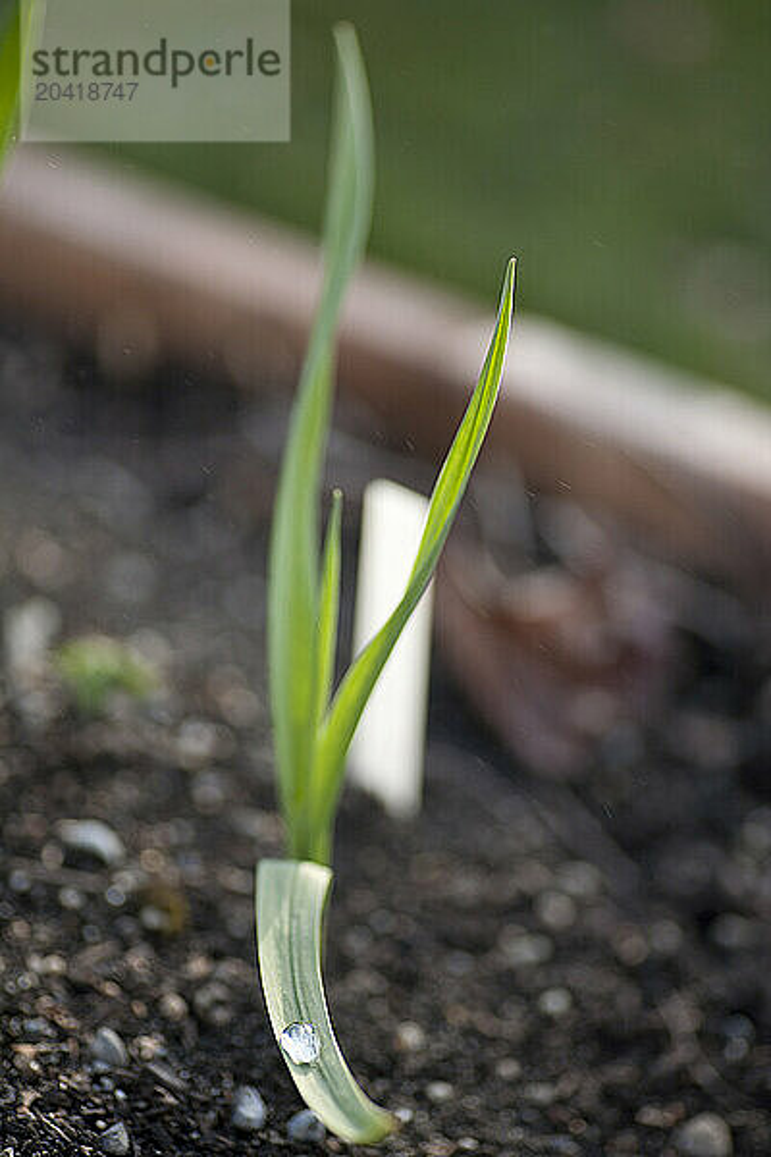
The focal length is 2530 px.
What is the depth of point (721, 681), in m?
0.66
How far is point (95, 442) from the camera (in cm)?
73.5
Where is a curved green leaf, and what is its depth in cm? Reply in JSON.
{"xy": [421, 577], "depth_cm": 44.9}
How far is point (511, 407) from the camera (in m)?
0.70
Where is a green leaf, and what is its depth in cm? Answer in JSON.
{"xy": [309, 454], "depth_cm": 49.0}
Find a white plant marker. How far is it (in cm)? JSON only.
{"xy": [407, 660], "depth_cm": 58.4}
